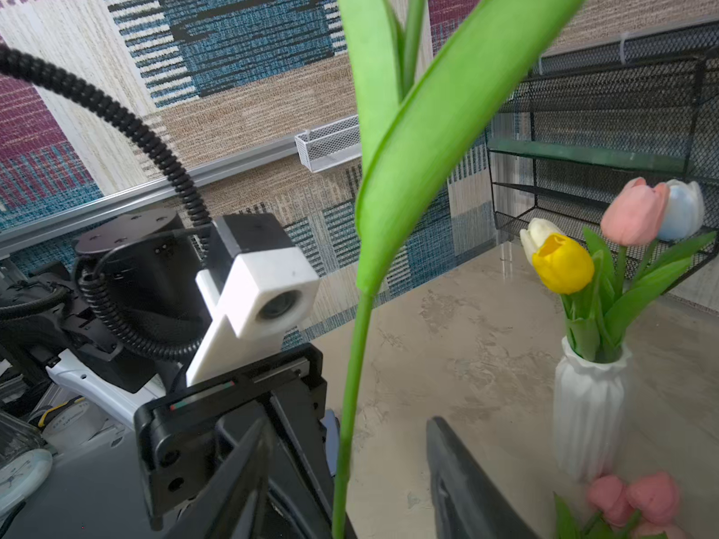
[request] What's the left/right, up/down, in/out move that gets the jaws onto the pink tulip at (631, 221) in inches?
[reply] Shift 8.0 inches to the right, 0.7 inches up and 5.9 inches forward.
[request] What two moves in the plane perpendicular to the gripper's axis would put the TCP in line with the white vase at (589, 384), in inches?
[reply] Aligning the claw with the white vase at (589, 384) in gripper coordinates takes 9.0 inches to the right and 5.4 inches down.
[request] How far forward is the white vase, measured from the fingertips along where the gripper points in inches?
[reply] Estimated 6.0 inches.
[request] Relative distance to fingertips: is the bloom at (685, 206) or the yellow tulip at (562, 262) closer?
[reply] The answer is the yellow tulip.
